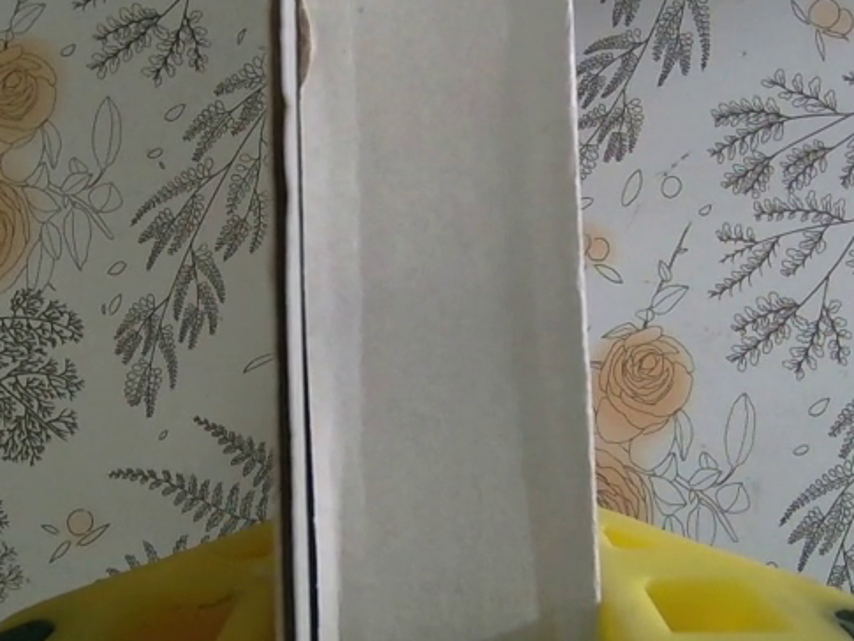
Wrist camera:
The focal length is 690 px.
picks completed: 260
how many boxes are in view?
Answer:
There is one box in view.
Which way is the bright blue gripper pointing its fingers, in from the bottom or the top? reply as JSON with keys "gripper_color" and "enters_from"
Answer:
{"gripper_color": "yellow, not blue", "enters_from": "bottom"}
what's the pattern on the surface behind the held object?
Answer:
line-drawn leaves and orange roses
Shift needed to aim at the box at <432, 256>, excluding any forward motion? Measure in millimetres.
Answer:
left: 1 mm and up: 48 mm
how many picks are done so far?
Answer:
260 picks
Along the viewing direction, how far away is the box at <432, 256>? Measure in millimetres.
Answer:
62 mm
